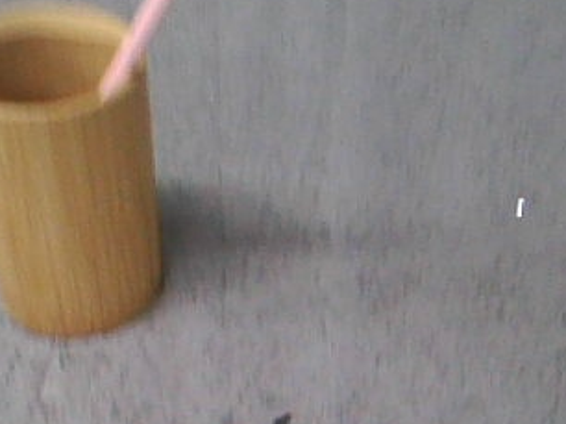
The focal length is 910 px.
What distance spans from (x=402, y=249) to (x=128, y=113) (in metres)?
0.178

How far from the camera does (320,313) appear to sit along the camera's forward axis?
0.433 m

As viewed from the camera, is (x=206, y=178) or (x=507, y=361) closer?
(x=507, y=361)

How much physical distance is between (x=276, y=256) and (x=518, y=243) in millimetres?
124

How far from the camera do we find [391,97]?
570mm

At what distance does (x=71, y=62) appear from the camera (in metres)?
0.398

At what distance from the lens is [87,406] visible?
38.9 cm

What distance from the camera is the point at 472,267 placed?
0.459m

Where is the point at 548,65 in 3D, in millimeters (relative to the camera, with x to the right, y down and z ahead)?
(169, -93, 601)

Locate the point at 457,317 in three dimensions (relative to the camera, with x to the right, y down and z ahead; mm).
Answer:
(83, 50, 433)

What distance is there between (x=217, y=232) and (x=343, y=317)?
8.6cm

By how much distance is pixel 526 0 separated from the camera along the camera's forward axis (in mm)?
664

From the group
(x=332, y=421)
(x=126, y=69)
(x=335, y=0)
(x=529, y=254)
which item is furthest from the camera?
(x=335, y=0)

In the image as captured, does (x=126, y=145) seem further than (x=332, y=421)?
No

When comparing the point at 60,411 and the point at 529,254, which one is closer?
the point at 60,411

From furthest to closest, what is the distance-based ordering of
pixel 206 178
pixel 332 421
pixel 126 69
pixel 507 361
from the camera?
pixel 206 178 > pixel 507 361 > pixel 332 421 > pixel 126 69

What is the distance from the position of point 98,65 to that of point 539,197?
24.8 cm

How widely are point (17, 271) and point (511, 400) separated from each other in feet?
0.728

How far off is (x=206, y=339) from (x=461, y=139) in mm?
209

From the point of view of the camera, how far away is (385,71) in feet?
1.940

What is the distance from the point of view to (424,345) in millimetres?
420

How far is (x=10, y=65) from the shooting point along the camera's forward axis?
1.274ft

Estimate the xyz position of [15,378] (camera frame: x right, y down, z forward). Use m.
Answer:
(-0.119, 0.074, 0.399)
